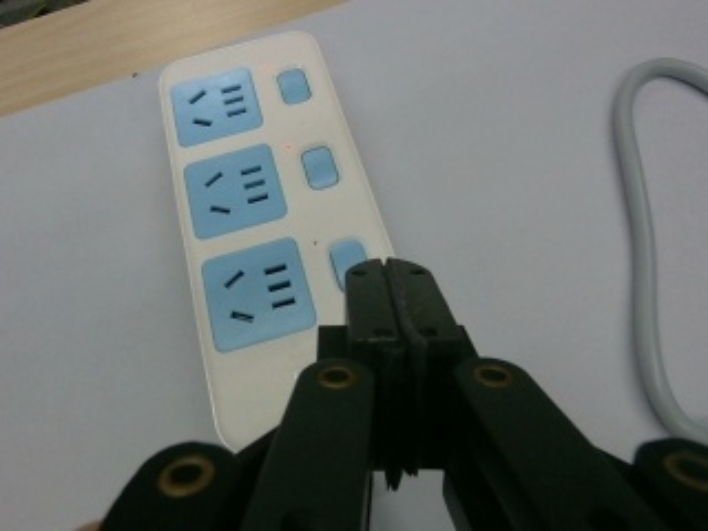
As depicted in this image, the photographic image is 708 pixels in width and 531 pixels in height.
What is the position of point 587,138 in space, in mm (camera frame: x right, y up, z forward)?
(103, 56, 213)

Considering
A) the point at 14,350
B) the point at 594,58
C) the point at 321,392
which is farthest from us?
the point at 594,58

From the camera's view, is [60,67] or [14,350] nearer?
[14,350]

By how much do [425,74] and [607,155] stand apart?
9.0cm

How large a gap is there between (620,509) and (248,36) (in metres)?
0.28

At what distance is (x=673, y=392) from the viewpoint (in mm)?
170

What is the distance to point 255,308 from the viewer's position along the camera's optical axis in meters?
0.16

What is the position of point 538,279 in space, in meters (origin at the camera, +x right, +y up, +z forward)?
(0.072, -0.006, 0.188)

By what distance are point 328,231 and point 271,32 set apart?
0.14m

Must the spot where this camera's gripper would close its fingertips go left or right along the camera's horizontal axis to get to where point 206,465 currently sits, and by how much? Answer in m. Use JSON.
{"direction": "left", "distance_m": 0.025}

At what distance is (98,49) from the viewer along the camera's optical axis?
280 millimetres

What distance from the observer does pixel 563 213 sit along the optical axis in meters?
0.20

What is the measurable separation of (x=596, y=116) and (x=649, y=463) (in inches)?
7.81

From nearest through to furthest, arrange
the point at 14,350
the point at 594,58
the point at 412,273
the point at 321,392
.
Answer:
the point at 321,392
the point at 412,273
the point at 14,350
the point at 594,58

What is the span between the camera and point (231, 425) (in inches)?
5.67

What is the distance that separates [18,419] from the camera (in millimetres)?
175

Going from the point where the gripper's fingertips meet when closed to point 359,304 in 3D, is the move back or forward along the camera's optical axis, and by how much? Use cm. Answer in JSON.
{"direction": "back", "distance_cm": 2.0}

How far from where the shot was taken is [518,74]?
9.02 inches

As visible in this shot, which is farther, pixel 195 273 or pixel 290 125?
pixel 290 125

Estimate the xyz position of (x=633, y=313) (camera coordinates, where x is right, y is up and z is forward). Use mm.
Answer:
(105, -18, 181)

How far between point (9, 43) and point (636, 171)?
35.1 centimetres

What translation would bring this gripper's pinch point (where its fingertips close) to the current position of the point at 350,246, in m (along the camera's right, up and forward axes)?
(-0.009, 0.014, 0.052)

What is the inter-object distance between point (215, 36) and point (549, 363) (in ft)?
0.82

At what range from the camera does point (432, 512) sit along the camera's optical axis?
0.16 m

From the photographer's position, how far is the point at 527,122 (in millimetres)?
218

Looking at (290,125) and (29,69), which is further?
(29,69)

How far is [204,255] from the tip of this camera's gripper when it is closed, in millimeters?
80
